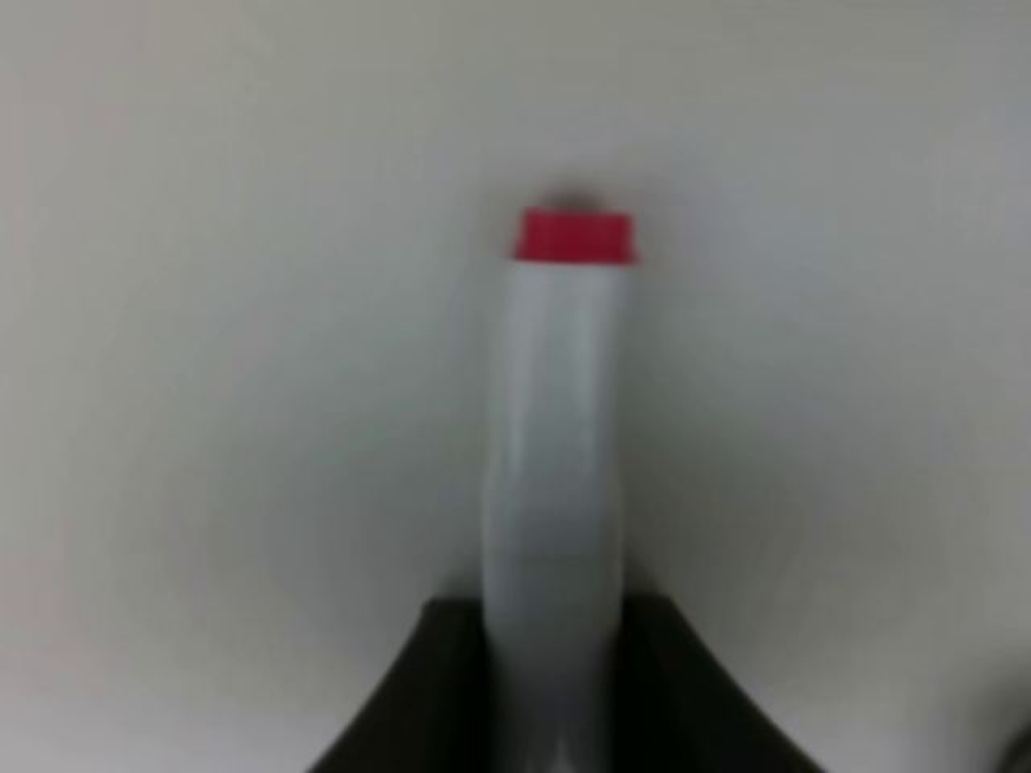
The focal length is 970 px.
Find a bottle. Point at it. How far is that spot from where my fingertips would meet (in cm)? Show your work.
Where the fingertips would meet: pixel (551, 630), depth ~ 12.4 cm
Bottle: pixel (553, 498), depth ~ 10.6 cm
Forward = object depth - fingertip depth = 10.6 - 12.4 = -1.8 cm
Right of the fingertips ~ 0.0 cm
Down from the fingertips ~ -1.9 cm
Total distance = sqrt(forward**2 + right**2 + down**2) = sqrt((-1.8)**2 + 0.0**2 + (-1.9)**2) = 2.6 cm
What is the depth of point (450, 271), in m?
0.101
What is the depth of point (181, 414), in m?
0.103
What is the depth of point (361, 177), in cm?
9.9
